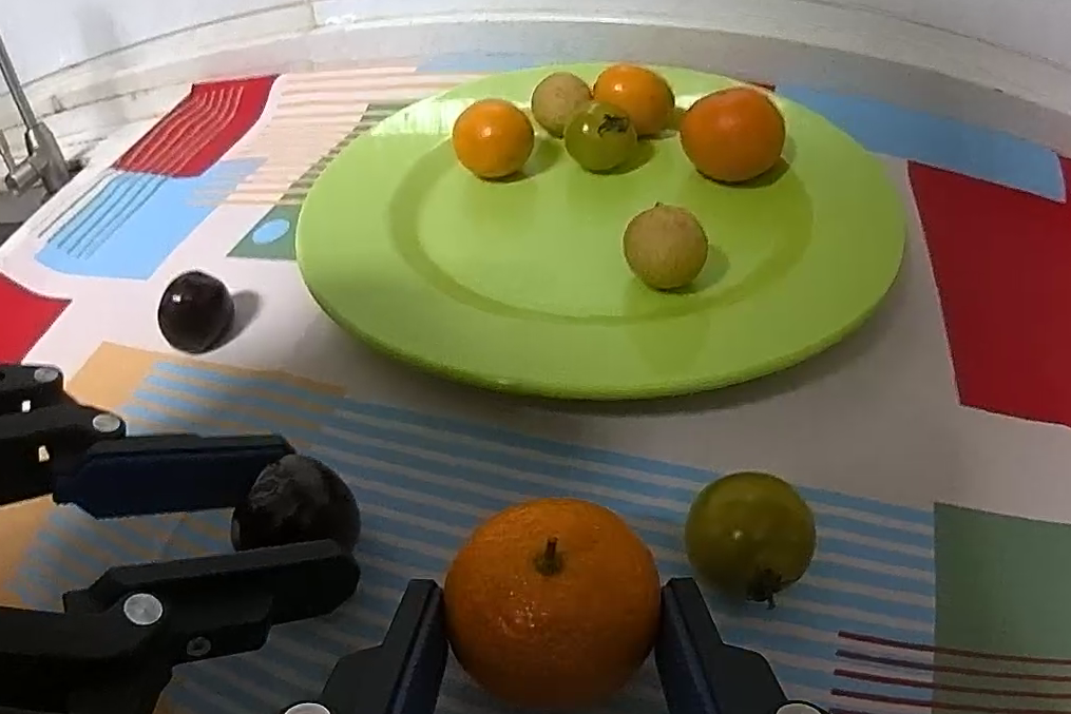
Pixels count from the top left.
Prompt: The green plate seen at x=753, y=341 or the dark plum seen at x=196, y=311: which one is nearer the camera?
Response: The green plate.

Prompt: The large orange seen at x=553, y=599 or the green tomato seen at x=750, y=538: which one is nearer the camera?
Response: The large orange.

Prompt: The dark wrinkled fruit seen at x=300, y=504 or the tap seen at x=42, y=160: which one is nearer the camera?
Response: The dark wrinkled fruit.

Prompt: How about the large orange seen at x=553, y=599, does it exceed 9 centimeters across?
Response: No.

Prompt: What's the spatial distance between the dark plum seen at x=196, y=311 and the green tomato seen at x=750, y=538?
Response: 7.2 inches.

